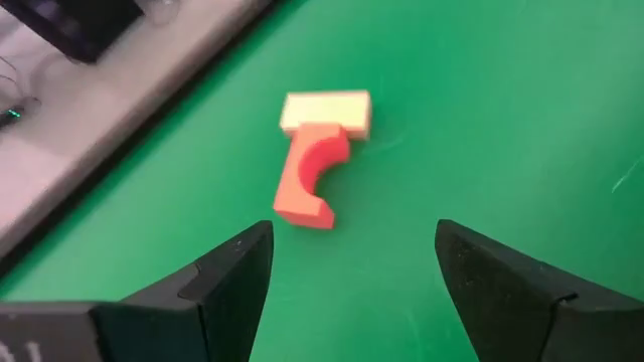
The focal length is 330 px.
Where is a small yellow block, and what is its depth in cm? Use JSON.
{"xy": [340, 109], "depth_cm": 21.9}
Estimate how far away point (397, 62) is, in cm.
23.9
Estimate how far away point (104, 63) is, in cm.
35.3
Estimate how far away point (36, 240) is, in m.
0.266
